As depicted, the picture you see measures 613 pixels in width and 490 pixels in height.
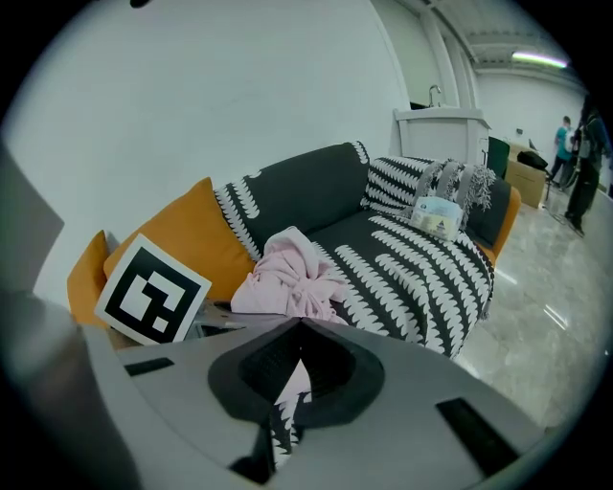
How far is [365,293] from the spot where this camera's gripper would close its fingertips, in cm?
22.0

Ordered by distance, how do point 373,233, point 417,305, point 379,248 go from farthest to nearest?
point 373,233 > point 379,248 > point 417,305

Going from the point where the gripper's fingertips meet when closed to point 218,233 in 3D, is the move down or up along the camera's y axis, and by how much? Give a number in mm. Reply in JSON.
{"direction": "up", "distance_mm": 88}

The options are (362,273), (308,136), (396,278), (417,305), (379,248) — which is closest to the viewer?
(417,305)

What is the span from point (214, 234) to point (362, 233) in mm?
425

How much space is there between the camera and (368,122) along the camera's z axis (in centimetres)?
55.9

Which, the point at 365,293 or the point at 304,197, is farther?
the point at 304,197

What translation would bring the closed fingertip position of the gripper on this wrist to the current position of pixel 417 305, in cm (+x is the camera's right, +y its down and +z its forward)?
(20.2, 5.1, 10.3)

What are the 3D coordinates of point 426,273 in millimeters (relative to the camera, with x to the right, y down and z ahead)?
(254, 56, 253)

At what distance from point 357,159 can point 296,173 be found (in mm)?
277

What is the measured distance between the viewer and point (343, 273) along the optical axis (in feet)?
1.12

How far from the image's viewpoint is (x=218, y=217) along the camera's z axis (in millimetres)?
348

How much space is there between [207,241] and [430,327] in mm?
496

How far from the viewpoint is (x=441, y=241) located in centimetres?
30.4

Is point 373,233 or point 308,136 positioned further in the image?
point 308,136

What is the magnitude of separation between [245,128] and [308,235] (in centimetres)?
46.1

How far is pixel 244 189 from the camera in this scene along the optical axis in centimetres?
43.8

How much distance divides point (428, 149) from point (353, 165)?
49.3 centimetres

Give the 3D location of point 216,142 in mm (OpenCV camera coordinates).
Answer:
(-309, -362, 387)

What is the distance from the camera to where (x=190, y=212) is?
309 millimetres

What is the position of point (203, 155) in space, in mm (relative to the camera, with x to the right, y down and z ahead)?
(-356, -316, 388)

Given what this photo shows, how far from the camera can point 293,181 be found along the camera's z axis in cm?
48.8

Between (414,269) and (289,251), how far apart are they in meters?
0.26

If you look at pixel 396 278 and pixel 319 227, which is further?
pixel 319 227

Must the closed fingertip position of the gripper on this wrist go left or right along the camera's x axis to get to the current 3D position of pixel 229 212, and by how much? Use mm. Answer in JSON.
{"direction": "left", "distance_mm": 247}

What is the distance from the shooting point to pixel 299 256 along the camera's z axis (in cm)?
23.3

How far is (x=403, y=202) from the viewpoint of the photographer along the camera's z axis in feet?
1.57
